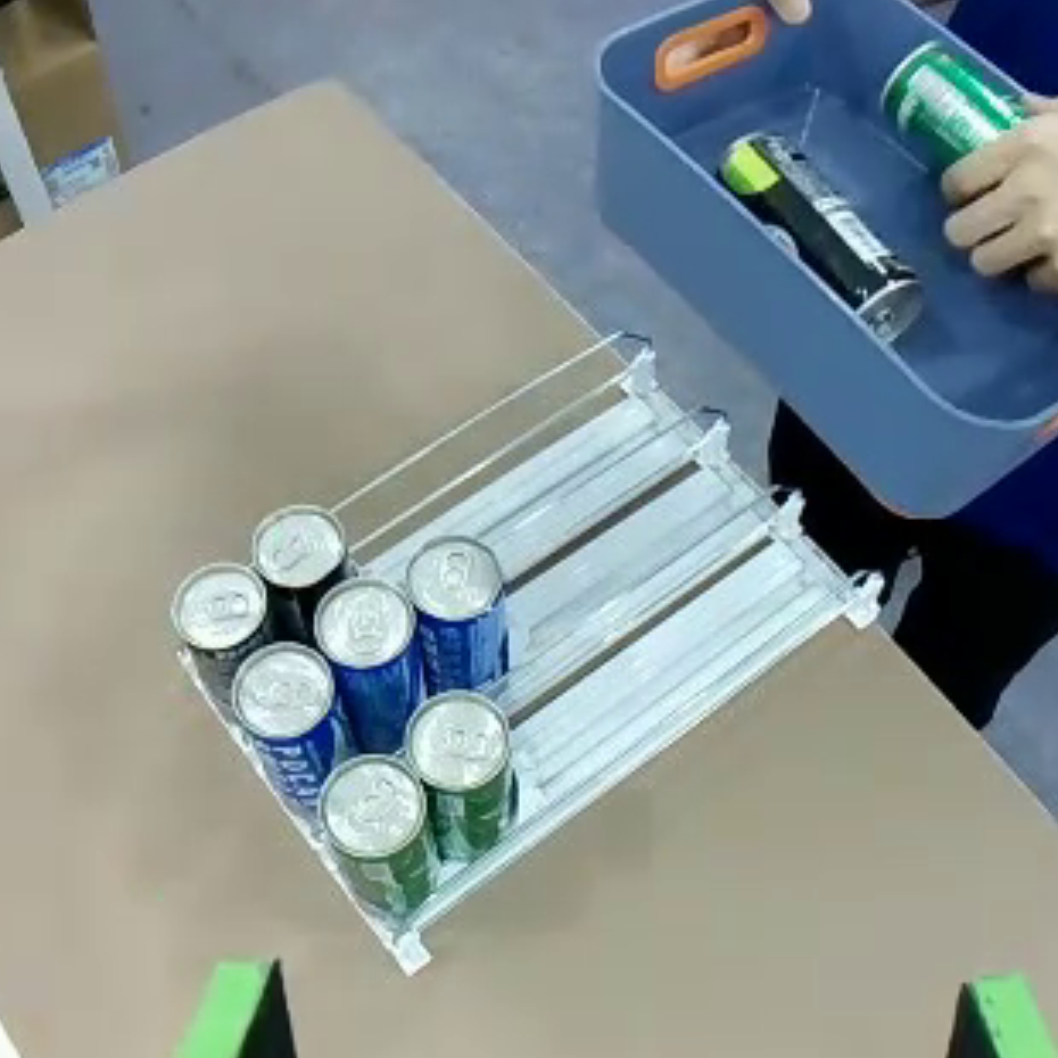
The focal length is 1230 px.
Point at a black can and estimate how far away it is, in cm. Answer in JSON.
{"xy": [302, 558], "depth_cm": 64.9}
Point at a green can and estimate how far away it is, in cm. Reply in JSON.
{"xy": [947, 100], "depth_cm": 54.6}
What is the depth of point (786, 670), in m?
0.78
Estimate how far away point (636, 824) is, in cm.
72.7
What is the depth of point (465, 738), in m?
0.60
